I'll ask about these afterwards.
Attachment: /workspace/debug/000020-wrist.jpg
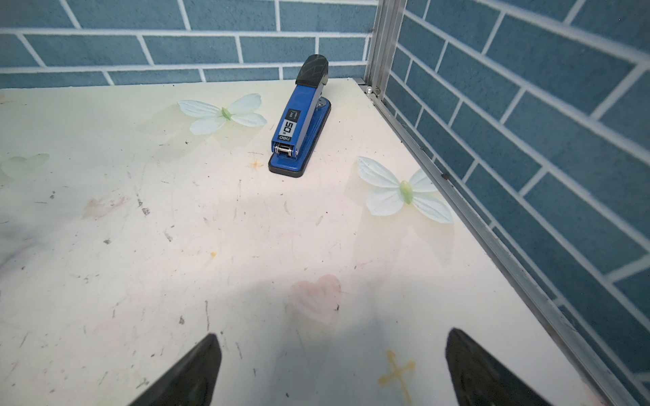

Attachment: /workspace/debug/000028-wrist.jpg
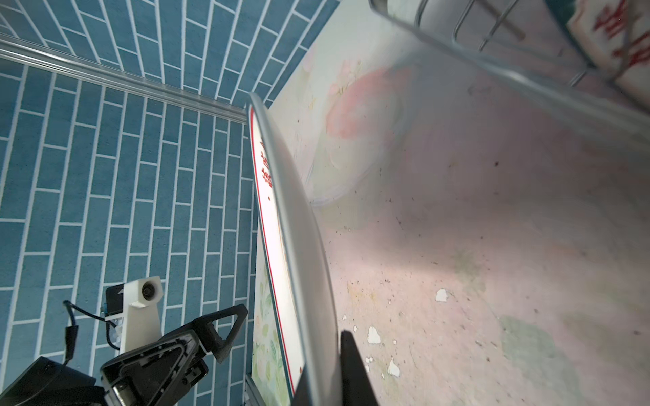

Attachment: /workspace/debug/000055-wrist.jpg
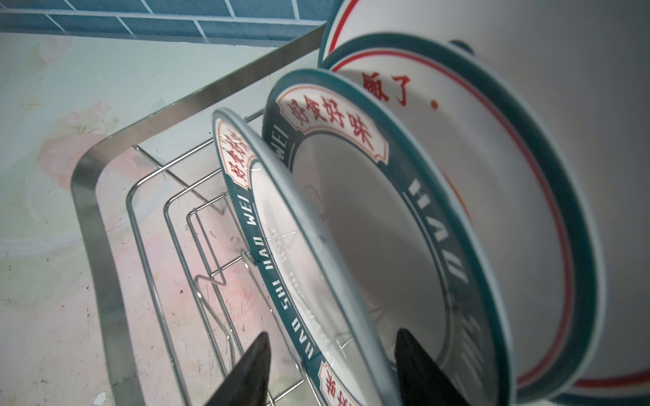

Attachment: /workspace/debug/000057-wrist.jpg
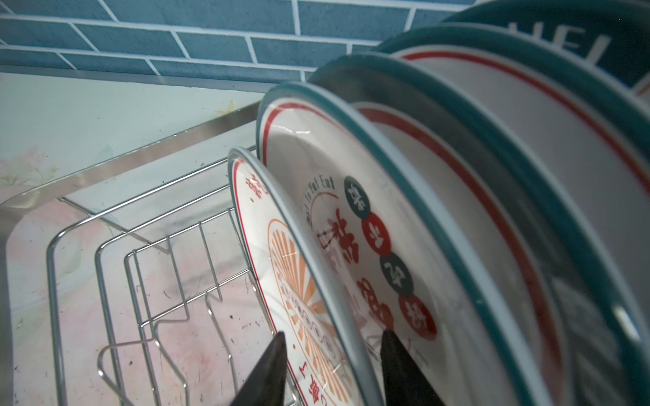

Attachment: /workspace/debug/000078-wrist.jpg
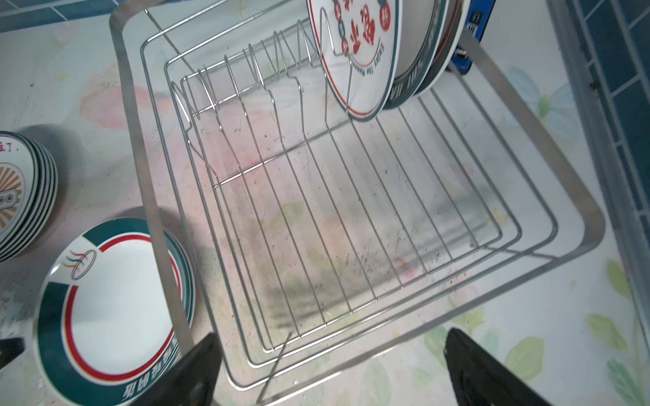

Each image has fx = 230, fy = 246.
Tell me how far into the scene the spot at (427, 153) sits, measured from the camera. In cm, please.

29.5 cm

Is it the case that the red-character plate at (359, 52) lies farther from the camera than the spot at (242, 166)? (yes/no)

No

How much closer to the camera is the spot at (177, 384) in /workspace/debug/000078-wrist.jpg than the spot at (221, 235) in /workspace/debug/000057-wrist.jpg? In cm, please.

18.0 cm

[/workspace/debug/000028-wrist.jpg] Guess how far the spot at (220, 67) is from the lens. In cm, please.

55.3 cm

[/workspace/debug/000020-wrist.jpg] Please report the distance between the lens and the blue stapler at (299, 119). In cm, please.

23.2 cm

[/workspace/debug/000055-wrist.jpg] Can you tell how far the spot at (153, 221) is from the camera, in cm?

25.3 cm

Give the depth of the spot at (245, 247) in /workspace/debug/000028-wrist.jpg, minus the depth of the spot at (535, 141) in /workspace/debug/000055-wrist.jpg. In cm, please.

64.0 cm

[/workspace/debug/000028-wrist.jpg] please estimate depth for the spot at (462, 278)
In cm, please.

18.2 cm

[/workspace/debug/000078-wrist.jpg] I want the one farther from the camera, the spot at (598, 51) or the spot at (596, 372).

The spot at (598, 51)

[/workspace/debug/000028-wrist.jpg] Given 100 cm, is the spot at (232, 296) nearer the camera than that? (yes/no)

Yes

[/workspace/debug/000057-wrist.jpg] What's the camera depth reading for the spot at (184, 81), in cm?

32.1 cm

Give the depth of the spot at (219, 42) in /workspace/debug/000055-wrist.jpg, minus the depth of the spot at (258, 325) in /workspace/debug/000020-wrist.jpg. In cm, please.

18.4 cm

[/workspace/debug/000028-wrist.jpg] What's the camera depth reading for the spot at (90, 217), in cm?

52.3 cm

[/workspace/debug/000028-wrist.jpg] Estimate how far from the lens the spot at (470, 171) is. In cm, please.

18.2 cm

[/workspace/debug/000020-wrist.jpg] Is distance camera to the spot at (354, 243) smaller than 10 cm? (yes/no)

No

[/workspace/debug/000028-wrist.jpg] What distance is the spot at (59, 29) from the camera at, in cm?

45.6 cm

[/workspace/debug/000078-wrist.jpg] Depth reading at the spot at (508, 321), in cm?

25.0 cm

